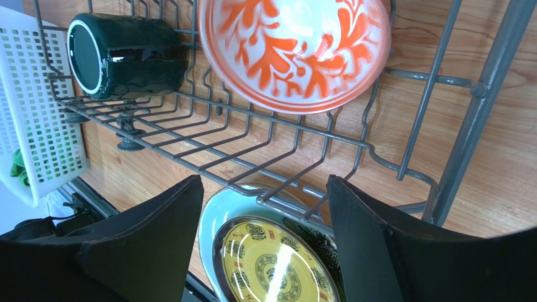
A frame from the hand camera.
### sideways offset the dark grey rack at x=107, y=115 vs gripper
A. 17.4 cm right
B. 17.4 cm left
B. 17.4 cm left

### What's the horizontal offset of the bowl at x=271, y=269 from the tool tip in this view?
0.7 cm right

### Find the distance between the bowl at x=271, y=269 and the camera.
A. 13.0 cm
B. 61.1 cm
C. 6.0 cm
D. 28.1 cm
D. 28.1 cm

### Along the line the hand is pointing, how far ahead of the fingertips does the dark grey rack at x=107, y=115 lie?
A. 28.0 cm
B. 13.5 cm
B. 13.5 cm

